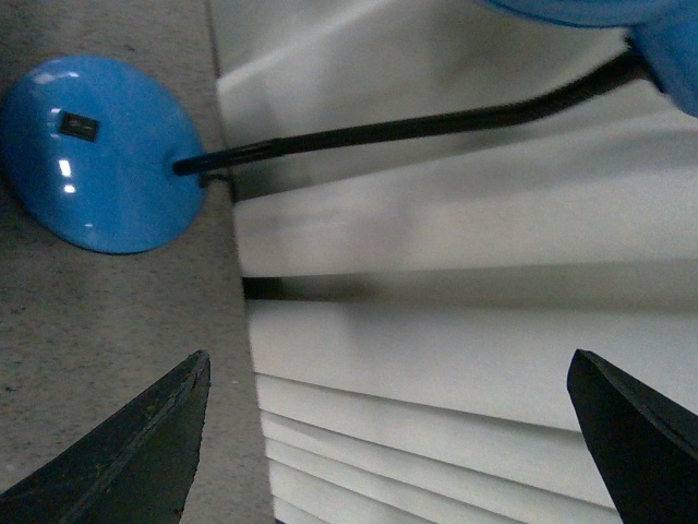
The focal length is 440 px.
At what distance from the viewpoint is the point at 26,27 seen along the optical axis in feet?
0.910

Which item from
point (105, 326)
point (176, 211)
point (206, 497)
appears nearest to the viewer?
point (105, 326)

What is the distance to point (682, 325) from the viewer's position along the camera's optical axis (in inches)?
8.37

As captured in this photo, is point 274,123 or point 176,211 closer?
point 176,211

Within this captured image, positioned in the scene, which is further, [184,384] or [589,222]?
[589,222]

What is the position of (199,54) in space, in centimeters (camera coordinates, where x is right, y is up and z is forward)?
(-13.2, 18.7, 37.8)

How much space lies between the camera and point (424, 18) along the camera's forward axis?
263 mm

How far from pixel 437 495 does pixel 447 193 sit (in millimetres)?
201

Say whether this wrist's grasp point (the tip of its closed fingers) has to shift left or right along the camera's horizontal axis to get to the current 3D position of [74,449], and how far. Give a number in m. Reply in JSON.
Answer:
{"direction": "left", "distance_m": 0.050}

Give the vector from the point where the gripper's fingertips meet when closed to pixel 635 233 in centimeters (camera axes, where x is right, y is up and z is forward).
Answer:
(12.9, 3.9, 10.5)

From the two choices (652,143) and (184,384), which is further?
(652,143)

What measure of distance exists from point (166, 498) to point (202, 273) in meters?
0.307

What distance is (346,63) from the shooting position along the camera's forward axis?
0.307 meters

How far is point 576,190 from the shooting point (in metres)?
0.213

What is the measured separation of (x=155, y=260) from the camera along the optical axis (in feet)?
1.108

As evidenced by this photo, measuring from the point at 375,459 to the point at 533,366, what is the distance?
147 millimetres

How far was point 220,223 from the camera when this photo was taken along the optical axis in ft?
1.271

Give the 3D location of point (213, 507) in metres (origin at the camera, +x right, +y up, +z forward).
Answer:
(-0.117, -0.205, 0.368)

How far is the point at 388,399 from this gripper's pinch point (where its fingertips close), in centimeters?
22.1

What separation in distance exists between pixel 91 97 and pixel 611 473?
338 millimetres

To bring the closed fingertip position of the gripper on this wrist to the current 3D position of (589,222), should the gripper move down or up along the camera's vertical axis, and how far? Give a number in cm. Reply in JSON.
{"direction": "up", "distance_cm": 4.5}

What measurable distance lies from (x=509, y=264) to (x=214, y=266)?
247 millimetres

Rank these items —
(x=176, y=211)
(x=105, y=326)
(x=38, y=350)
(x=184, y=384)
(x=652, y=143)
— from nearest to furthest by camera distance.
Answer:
(x=184, y=384), (x=652, y=143), (x=38, y=350), (x=105, y=326), (x=176, y=211)

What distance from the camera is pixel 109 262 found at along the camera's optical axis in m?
0.311

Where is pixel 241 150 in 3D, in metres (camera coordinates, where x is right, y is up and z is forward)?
(-0.068, 0.074, 0.273)

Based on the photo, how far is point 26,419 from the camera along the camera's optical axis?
0.268m

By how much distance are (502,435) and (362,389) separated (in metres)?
0.103
